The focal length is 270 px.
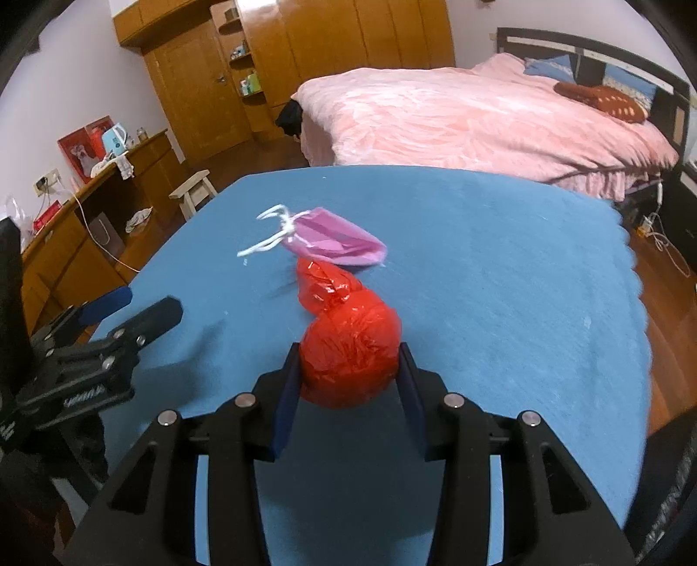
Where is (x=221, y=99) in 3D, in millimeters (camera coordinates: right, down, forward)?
(-1555, -2253, 2372)

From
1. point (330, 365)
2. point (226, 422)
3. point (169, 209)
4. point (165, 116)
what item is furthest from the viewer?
point (165, 116)

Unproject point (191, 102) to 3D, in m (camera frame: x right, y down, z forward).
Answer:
(-1.945, -2.252, 2.272)

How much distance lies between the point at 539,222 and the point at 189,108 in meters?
3.696

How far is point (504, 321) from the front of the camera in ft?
0.511

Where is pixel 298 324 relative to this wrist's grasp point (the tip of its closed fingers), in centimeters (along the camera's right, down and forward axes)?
(-3.8, -0.9, 6.0)

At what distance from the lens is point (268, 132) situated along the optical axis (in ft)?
8.470

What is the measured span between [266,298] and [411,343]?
0.122 m

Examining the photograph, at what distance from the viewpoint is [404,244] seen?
224 mm

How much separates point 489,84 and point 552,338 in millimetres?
1228

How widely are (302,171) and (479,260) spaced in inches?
11.77

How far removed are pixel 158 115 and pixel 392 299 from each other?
377.3 centimetres

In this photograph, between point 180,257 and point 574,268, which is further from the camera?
point 180,257

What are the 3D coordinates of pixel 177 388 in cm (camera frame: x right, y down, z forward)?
(-13.6, 8.1, 16.8)

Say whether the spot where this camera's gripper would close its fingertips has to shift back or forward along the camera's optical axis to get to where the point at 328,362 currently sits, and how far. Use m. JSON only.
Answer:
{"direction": "back", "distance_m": 0.028}

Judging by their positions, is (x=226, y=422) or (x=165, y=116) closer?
(x=226, y=422)

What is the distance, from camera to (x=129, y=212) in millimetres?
1183

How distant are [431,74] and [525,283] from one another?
4.944 feet

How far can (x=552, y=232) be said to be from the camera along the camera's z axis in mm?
197

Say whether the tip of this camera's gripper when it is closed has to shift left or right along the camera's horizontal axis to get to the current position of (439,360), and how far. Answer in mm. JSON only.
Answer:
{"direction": "right", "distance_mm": 53}

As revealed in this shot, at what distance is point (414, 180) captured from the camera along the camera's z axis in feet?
0.965

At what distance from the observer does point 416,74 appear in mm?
1086

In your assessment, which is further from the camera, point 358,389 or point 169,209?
point 169,209

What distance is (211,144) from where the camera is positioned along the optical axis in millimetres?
2748

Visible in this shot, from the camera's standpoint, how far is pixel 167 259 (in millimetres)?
303

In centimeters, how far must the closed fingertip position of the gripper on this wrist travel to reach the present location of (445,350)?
6.3

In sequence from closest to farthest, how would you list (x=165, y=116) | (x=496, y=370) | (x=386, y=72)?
(x=496, y=370)
(x=386, y=72)
(x=165, y=116)
